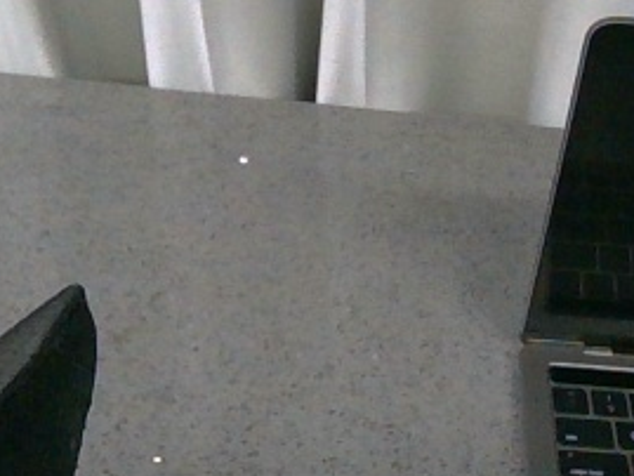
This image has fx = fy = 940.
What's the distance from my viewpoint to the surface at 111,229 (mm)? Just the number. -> 568
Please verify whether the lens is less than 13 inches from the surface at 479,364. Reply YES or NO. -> NO
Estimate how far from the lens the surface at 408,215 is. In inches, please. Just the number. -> 22.8
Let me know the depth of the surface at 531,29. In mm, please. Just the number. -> 659
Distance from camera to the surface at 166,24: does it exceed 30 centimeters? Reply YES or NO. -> YES
